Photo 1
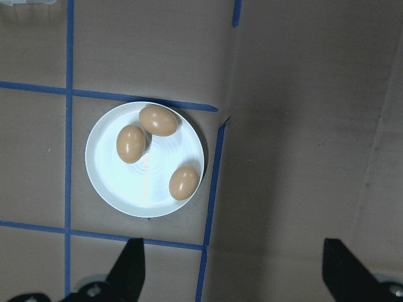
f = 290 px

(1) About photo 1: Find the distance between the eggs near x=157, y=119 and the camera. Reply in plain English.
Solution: I'd say 41.2 centimeters.
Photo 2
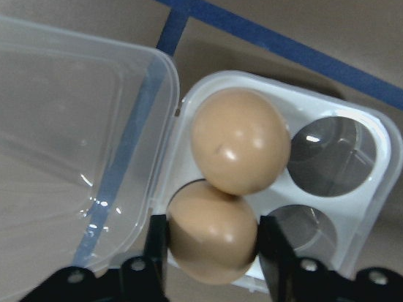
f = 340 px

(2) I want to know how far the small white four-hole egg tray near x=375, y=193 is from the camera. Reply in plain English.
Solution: Maybe 15.9 centimeters.
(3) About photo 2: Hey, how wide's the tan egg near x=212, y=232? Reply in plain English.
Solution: I'd put it at 4.1 centimeters.
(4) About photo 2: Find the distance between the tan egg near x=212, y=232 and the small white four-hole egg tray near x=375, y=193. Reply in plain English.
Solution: About 8.2 centimeters, straight-line.
